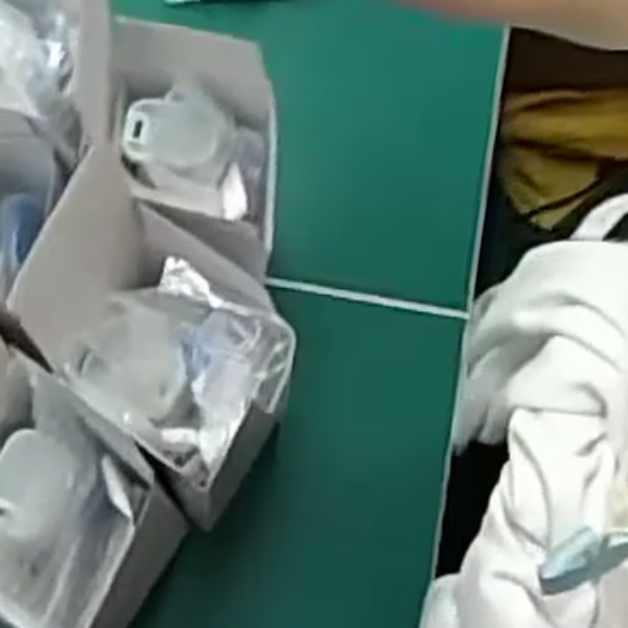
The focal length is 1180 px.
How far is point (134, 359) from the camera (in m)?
0.412
